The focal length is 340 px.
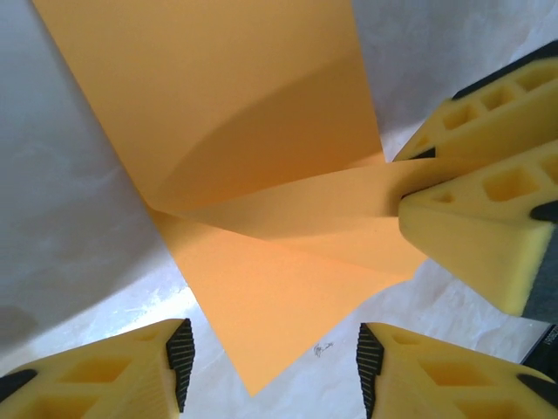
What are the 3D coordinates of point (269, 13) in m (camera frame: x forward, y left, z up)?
(0.115, 0.001, 0.067)

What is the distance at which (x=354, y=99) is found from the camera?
143mm

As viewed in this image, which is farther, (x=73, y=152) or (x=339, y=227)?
(x=339, y=227)

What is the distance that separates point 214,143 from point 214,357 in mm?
81

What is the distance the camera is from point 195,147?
0.111 meters

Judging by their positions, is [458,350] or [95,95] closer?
[458,350]

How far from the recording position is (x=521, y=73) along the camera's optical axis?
0.110m

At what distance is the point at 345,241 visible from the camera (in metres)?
0.134

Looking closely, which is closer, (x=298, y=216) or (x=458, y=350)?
(x=458, y=350)

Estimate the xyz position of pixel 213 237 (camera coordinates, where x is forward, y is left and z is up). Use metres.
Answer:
(0.121, 0.021, -0.009)

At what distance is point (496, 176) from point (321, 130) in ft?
0.217

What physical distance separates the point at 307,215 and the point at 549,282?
0.222ft

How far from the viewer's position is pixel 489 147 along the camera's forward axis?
10.8cm

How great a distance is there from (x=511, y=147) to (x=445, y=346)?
7.0cm

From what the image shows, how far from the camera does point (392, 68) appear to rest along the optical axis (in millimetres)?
152

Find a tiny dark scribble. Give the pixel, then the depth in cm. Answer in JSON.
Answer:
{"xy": [321, 349], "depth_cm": 16.4}

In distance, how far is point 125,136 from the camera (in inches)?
3.91

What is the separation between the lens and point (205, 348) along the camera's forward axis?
0.129 meters
